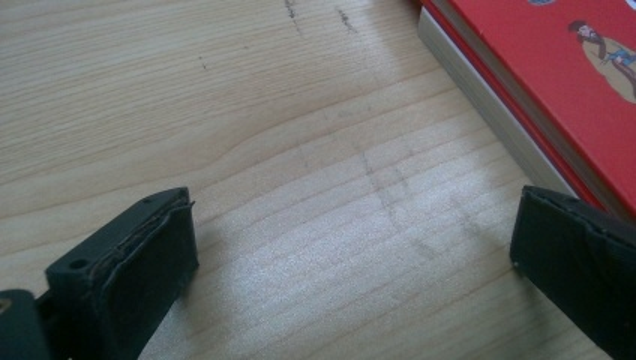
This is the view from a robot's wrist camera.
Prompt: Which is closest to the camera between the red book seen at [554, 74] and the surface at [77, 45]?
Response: The red book seen at [554, 74]

